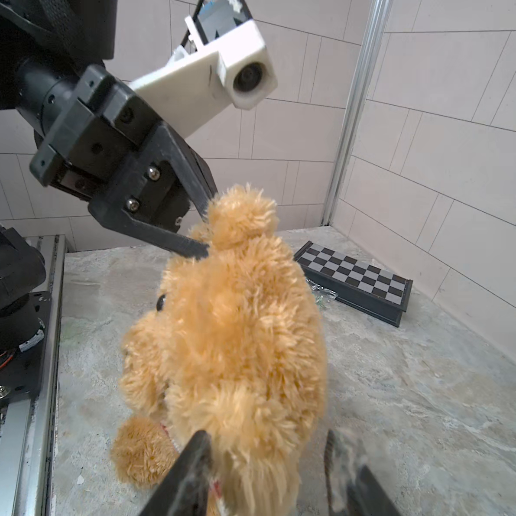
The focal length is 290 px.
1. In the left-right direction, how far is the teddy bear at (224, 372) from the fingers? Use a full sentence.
For the fingers to line up with the teddy bear at (224, 372), the hand should shift 1.5 centimetres to the left.
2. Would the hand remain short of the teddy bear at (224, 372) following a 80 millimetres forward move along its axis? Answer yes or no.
No
